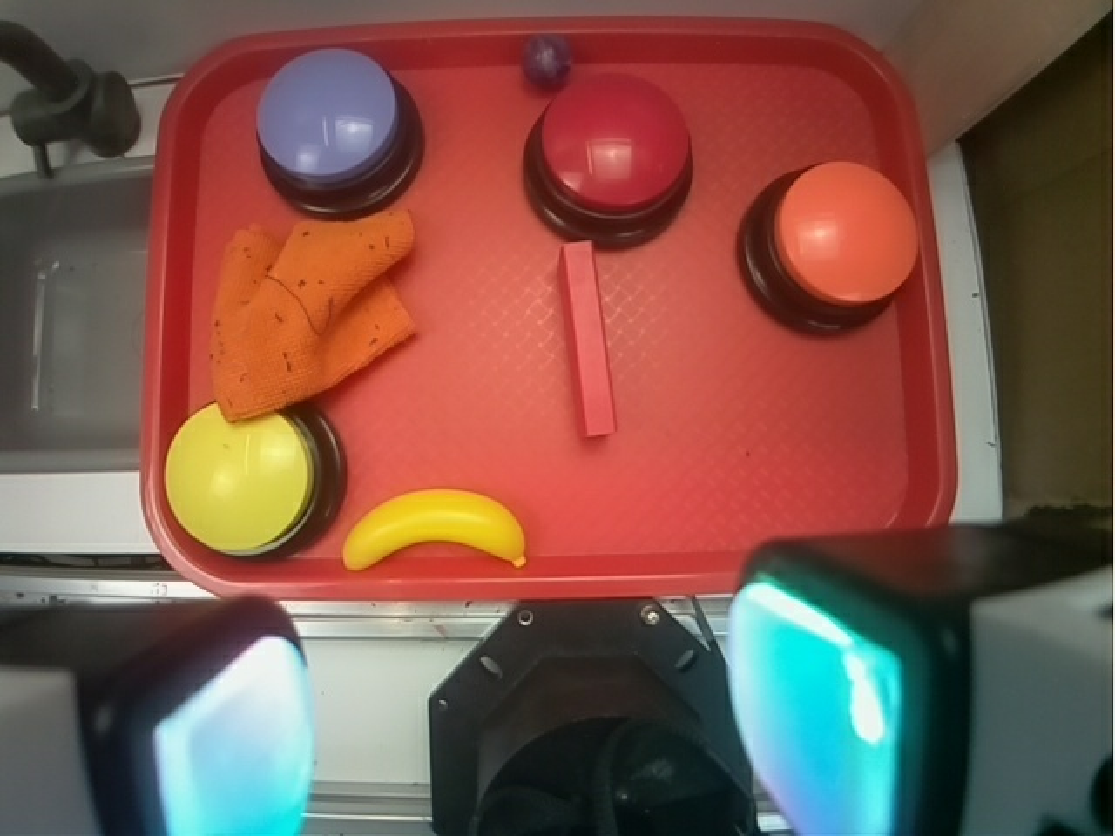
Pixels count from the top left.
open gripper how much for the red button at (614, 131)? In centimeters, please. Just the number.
8

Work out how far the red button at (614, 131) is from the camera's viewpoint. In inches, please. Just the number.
11

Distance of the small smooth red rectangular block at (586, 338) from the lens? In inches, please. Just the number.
12

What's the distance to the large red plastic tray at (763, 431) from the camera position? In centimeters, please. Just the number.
31

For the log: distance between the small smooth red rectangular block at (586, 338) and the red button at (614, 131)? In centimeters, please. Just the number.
10

